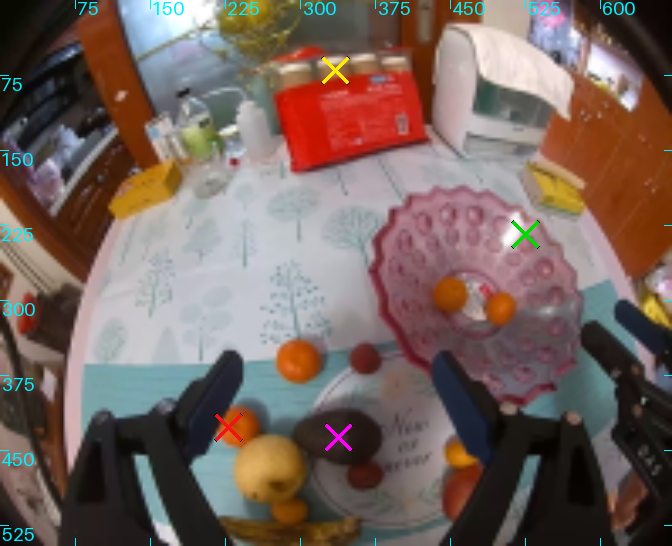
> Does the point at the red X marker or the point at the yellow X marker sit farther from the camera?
the point at the yellow X marker
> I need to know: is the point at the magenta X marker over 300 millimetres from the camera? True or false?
false
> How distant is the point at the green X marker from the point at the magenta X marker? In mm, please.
340 millimetres
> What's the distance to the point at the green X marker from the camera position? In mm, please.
282 millimetres
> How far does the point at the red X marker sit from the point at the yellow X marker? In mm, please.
522 millimetres
